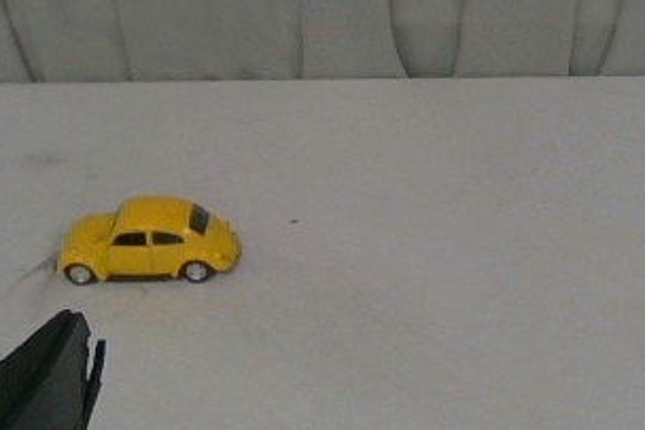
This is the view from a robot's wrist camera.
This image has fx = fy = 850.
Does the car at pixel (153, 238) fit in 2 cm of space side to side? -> nope
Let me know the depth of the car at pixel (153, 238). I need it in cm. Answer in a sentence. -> The car at pixel (153, 238) appears at a camera distance of 46.9 cm.
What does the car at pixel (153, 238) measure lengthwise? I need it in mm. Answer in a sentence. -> The true length of the car at pixel (153, 238), not its pixel size, is 100 mm.
